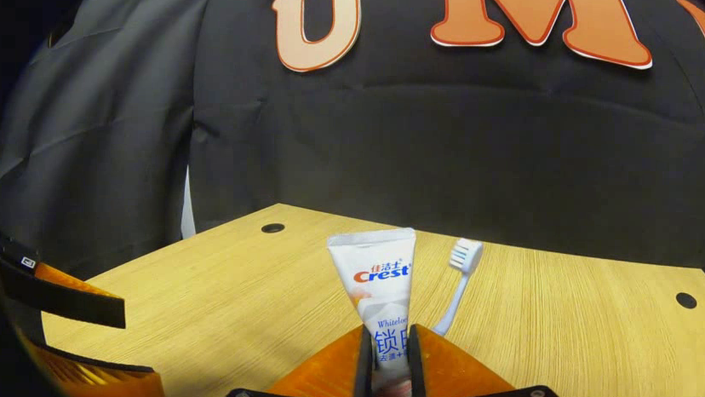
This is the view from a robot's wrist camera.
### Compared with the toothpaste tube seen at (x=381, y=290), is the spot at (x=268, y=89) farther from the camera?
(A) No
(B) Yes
(B)

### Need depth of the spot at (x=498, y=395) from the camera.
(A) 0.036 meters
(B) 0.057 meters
(B)

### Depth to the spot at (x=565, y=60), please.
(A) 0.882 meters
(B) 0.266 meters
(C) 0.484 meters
(B)

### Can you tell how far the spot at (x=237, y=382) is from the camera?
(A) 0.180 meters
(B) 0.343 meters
(A)

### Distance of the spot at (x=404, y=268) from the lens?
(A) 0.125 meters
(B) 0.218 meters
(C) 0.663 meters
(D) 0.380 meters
(A)

